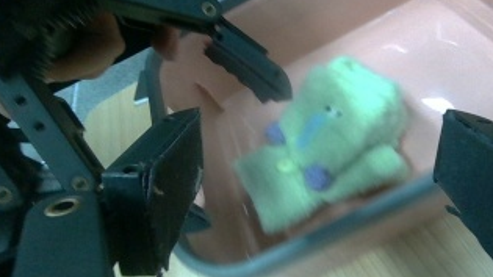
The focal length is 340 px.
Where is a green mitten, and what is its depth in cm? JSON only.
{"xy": [331, 158], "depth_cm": 19.9}
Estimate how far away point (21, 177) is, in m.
0.114
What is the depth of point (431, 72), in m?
0.259
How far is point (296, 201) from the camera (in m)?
0.197
